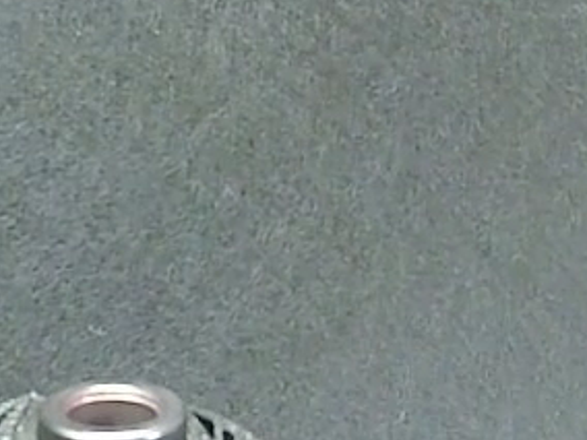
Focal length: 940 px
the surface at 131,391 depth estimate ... 5 in
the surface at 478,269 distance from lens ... 10 in
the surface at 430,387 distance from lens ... 9 in
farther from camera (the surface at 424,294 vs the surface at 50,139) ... The surface at 424,294
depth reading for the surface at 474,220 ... 10 in
